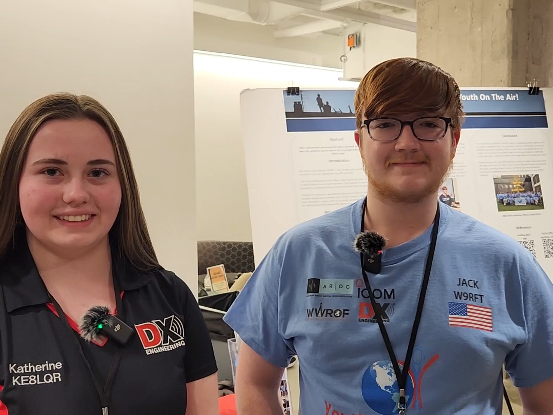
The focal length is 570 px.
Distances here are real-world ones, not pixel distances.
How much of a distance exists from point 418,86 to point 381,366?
0.60 m

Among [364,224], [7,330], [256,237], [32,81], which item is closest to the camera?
[7,330]

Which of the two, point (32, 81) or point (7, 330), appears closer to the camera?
point (7, 330)

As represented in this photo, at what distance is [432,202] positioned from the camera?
129cm

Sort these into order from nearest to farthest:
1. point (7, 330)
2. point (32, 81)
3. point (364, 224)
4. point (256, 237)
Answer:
point (7, 330) → point (364, 224) → point (256, 237) → point (32, 81)

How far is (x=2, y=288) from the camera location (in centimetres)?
113

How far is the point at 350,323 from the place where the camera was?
1241 mm

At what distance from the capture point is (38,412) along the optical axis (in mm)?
1047

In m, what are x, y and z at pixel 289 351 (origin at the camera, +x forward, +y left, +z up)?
(1.39, -0.03, -0.35)

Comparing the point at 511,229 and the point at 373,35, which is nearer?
the point at 511,229

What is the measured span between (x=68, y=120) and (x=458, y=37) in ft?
8.84

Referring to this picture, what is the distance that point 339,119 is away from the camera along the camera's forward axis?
7.30ft

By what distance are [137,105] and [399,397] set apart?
2.70m

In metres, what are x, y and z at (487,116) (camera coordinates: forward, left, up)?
(2.41, -0.87, 0.38)

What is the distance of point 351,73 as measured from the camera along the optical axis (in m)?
6.89

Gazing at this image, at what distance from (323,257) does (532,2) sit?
2.64m

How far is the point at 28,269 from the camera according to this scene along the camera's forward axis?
1.17 metres

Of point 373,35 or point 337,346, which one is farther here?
point 373,35

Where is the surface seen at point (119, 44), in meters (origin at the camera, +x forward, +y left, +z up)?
(3.35, 0.92, 0.96)

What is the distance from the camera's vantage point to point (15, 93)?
9.81 feet

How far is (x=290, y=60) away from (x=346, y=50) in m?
0.69

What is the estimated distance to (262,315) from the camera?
4.45ft

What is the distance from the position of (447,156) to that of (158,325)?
2.41 ft
